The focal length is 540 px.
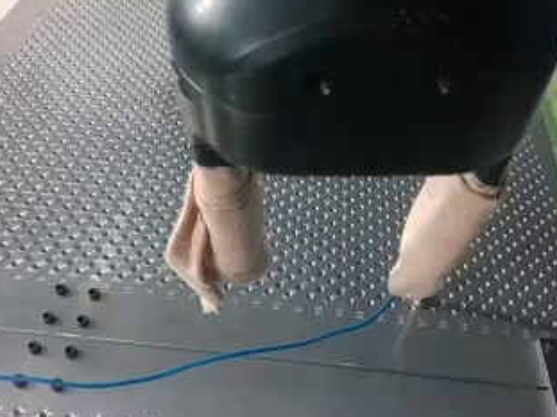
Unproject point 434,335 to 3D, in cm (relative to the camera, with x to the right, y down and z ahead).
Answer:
(14.6, 11.9, 49.9)

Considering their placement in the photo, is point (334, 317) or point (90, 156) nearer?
point (334, 317)

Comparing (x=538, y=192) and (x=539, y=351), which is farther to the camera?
(x=538, y=192)

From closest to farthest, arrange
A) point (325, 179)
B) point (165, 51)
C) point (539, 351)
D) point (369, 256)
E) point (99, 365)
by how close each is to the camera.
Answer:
1. point (99, 365)
2. point (539, 351)
3. point (369, 256)
4. point (325, 179)
5. point (165, 51)

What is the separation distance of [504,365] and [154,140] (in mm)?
458

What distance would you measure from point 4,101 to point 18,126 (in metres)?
0.06

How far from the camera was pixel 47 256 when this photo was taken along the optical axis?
535 mm

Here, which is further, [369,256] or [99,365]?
[369,256]

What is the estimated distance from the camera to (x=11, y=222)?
562mm

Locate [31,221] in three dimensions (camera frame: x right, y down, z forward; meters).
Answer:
(-0.249, 0.013, 0.565)

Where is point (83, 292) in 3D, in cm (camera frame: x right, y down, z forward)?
(-17.9, 7.7, 50.7)

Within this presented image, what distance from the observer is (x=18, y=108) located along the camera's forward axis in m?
0.69

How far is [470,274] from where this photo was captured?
55.3 centimetres

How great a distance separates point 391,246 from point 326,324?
12.5 cm

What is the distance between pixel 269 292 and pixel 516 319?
24.2cm

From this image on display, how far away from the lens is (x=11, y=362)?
45.7 centimetres

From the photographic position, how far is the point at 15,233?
0.55 metres

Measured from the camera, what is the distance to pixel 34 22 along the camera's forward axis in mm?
837

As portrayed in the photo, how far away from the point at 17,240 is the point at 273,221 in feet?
0.83

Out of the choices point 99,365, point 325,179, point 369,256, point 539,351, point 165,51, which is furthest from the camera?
point 165,51

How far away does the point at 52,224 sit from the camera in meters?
0.56

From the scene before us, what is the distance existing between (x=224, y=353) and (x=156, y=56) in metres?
0.49

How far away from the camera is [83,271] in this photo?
52.6 centimetres
